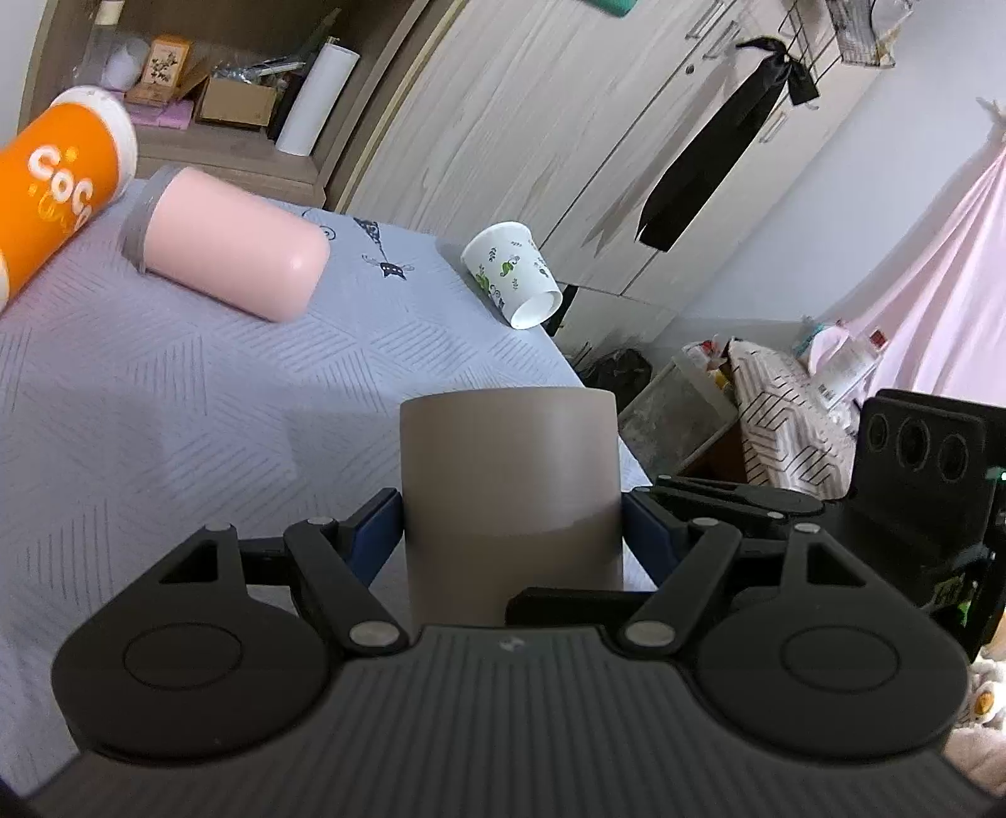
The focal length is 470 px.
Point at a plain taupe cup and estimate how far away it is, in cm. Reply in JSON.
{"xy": [511, 484], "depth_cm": 11.4}
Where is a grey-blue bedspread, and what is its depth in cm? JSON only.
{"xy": [189, 390], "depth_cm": 18.4}
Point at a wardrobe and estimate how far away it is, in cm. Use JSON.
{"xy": [566, 126], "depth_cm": 64.7}
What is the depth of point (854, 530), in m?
0.150
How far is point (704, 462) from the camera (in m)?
0.880
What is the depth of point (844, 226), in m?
1.040
